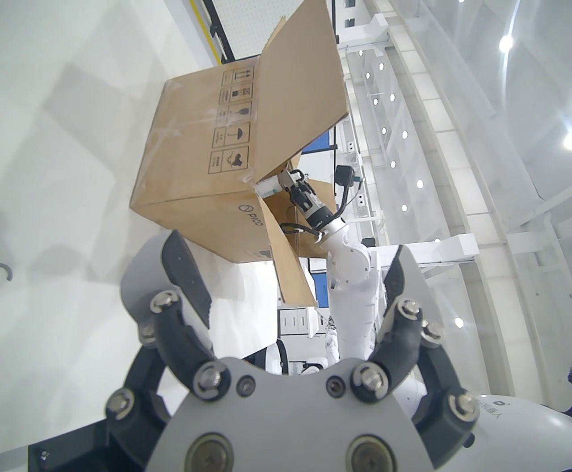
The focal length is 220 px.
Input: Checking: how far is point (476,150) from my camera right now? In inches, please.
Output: 166.9
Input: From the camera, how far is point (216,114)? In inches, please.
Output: 11.0
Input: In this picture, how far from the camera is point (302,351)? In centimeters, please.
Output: 290.1
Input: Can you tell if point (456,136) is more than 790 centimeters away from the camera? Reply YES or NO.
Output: NO
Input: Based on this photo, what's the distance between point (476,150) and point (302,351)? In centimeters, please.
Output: 518.5
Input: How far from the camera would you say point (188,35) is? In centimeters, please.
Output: 148.7
